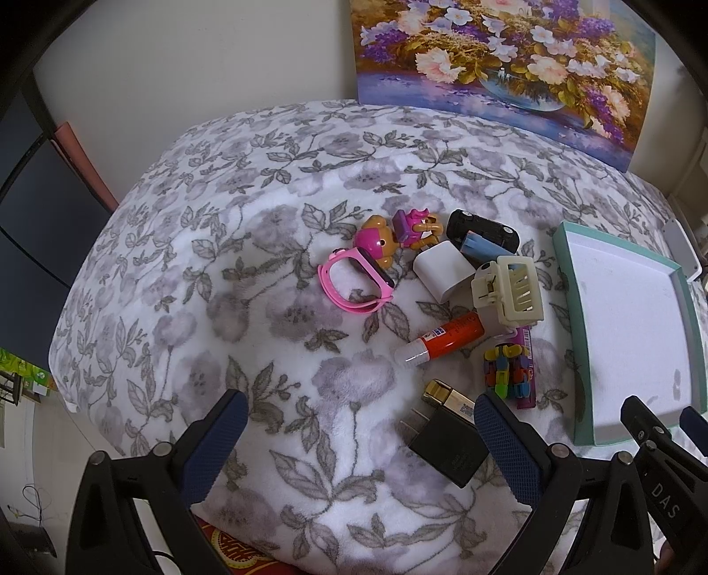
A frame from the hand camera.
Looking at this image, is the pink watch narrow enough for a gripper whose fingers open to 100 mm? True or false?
True.
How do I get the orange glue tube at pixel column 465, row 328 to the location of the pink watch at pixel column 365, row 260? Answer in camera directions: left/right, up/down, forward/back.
Left 78 mm, then up 54 mm, then forward 16 mm.
